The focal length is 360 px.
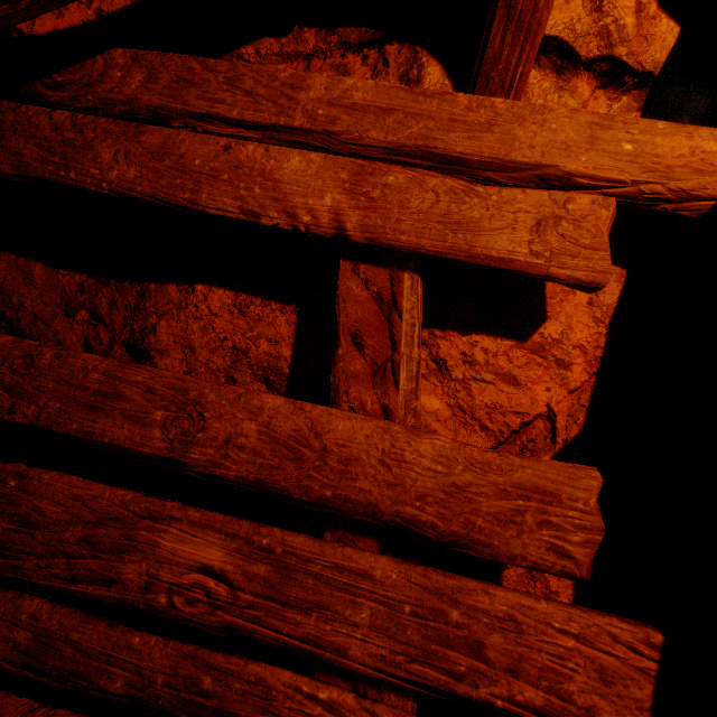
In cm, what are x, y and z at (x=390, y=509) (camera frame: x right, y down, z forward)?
(7, 35, 83)

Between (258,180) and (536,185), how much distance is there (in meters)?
0.79

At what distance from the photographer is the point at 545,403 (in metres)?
1.14

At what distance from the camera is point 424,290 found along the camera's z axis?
1209mm

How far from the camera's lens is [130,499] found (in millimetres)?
878

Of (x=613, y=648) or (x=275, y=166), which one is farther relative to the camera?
(x=275, y=166)

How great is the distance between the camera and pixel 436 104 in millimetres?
1043

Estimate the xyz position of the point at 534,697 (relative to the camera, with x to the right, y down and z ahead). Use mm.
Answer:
(375, 721, 762)

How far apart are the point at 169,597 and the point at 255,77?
4.71ft

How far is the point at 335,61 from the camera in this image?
1.40 metres

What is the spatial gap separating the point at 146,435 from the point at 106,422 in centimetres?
11

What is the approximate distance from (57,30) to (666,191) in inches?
84.4

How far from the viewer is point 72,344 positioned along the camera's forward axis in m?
1.42

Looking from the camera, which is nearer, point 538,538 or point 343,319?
point 538,538

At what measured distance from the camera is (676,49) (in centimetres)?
124

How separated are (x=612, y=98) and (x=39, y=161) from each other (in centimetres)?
189

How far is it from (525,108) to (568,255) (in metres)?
0.46

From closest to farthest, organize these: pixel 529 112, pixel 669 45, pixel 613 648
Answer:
pixel 613 648 → pixel 529 112 → pixel 669 45

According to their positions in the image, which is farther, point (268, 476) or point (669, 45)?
point (669, 45)

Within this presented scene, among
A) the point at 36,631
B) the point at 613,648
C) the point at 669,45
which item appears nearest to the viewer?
the point at 613,648

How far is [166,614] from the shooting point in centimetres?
83

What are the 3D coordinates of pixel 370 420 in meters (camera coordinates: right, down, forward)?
(0.03, 0.15, 0.88)

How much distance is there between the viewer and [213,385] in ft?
2.99
